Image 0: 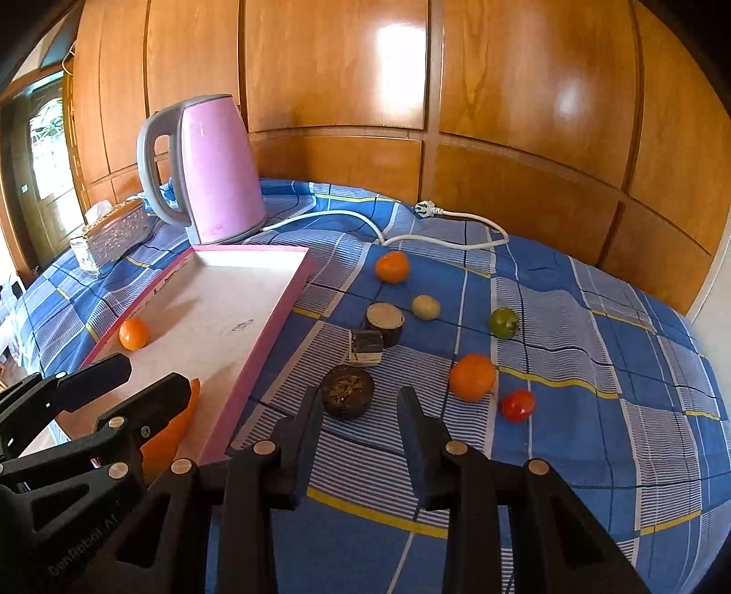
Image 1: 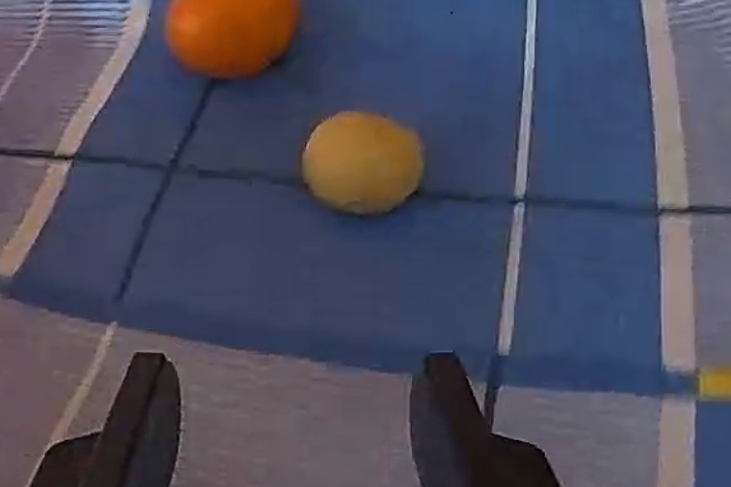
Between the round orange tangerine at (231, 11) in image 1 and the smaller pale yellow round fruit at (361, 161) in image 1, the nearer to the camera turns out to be the smaller pale yellow round fruit.
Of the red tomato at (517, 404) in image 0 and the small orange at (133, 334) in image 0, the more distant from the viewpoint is the small orange.
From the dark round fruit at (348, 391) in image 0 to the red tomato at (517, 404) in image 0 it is 0.133 meters.
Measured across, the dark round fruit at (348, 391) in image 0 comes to 0.038 meters.
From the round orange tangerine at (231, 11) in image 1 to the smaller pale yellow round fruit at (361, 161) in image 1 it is 0.066 meters.
